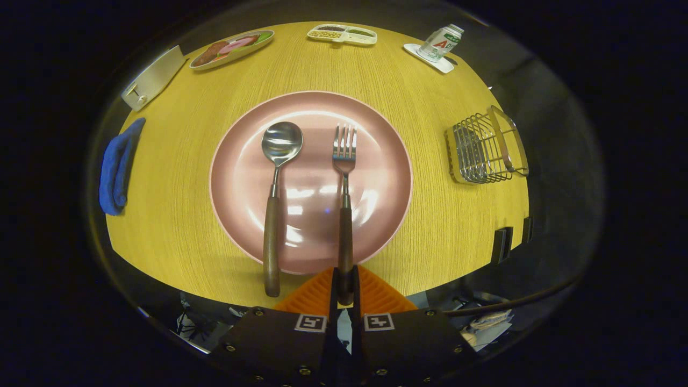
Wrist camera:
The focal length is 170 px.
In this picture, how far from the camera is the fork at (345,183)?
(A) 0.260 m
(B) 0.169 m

B

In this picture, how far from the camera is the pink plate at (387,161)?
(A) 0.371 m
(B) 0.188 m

B

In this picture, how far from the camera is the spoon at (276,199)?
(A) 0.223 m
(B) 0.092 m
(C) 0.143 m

C

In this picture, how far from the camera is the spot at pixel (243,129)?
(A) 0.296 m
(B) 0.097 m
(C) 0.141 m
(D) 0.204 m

C

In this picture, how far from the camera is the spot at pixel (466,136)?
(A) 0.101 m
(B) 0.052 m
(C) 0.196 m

C

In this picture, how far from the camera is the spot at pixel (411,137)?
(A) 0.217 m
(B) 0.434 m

A

